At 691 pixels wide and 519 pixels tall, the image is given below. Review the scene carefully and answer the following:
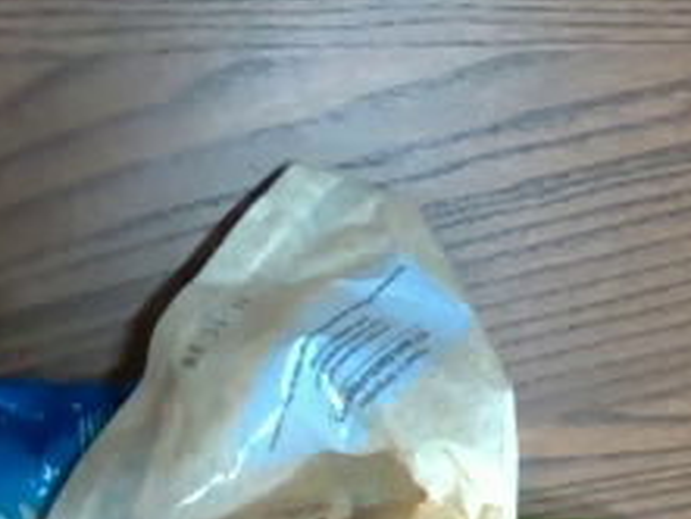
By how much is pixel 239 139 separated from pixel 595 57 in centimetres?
11.6

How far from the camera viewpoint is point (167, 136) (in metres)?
0.31

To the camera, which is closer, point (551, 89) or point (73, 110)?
point (73, 110)

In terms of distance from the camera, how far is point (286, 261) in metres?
0.29

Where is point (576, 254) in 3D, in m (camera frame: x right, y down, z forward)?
(0.076, -0.002, 0.328)

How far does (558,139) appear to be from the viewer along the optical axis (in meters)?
0.33

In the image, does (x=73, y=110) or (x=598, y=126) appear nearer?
(x=73, y=110)

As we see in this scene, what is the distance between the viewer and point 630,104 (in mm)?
328

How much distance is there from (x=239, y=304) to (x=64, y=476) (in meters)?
0.06

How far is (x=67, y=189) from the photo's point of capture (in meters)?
0.30

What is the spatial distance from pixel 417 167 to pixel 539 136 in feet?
0.14

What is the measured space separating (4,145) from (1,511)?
0.10 meters

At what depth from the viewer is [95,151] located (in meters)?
0.31

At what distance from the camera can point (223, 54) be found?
309 millimetres

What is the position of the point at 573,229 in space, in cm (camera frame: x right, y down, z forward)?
(7.5, -1.0, 32.8)

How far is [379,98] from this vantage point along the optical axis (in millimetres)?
316

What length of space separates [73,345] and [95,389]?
0.02m

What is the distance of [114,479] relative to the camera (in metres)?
0.26

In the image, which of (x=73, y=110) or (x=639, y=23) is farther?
(x=639, y=23)

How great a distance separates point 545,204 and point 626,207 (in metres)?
0.03

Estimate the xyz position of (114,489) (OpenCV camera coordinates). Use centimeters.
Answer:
(-5.3, 5.5, 26.1)
